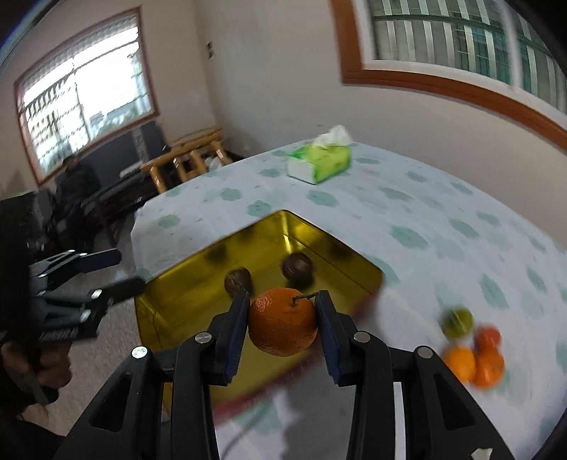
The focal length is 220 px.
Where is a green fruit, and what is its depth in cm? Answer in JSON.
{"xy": [457, 323], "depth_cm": 15.5}
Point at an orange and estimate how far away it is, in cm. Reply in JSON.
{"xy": [282, 326], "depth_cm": 10.1}
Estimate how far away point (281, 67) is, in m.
1.047
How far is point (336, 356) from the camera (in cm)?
7.1
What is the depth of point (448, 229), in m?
0.293
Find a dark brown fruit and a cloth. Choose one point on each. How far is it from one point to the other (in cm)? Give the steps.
Dark brown fruit: at (239, 280), depth ≈ 25.2 cm
Cloth: at (445, 245), depth ≈ 27.1 cm
Offset in the image plane ≈ 30.9 cm
Depth offset = 27.1 - 25.2 = 1.9 cm
Total distance = √(offset in the image plane² + depth offset²) = √(30.9² + 1.9²) = 31.0 cm
